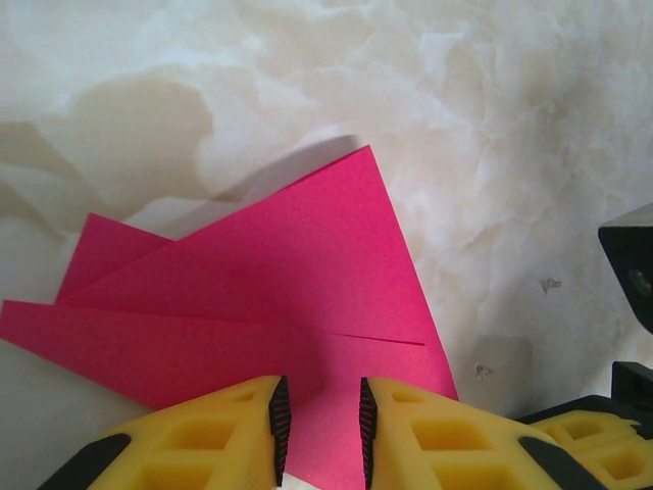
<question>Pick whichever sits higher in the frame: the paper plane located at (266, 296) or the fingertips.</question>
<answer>The paper plane located at (266, 296)</answer>
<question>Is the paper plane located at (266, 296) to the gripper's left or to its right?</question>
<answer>Left</answer>
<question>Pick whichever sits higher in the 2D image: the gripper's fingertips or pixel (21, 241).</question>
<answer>Pixel (21, 241)</answer>
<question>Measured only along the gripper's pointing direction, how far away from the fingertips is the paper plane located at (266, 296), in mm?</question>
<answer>Approximately 8 millimetres</answer>
